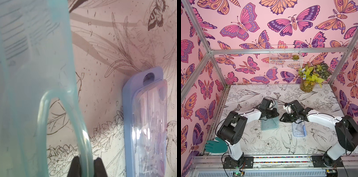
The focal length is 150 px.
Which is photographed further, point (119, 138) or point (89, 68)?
point (119, 138)

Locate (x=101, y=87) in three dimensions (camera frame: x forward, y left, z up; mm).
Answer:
(176, -15, 1)

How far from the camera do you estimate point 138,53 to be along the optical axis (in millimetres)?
223

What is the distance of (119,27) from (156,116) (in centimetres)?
14.9

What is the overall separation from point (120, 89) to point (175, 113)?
241 millimetres

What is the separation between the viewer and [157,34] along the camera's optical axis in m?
0.26

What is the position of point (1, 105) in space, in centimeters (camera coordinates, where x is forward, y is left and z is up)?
(10.7, 6.2, -1.1)

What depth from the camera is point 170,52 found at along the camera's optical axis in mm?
307

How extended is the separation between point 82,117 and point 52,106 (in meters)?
0.04

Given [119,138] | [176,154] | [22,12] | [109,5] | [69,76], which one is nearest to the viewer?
[22,12]

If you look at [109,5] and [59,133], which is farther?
[109,5]

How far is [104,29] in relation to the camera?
16.9 cm

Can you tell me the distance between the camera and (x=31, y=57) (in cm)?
11.7

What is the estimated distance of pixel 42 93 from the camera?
0.415 ft

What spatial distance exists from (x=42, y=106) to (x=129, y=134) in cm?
13.5

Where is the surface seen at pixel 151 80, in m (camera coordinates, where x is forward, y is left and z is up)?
(0.233, -0.098, 0.012)

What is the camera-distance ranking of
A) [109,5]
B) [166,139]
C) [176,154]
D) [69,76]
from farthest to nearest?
[176,154] > [166,139] > [109,5] > [69,76]

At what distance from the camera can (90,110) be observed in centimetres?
16.8

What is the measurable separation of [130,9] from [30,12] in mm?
140

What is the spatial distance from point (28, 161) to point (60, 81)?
2.66 inches

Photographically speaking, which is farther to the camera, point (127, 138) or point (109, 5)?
point (127, 138)

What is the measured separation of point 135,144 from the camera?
0.699ft

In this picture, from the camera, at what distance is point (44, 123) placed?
0.432 ft
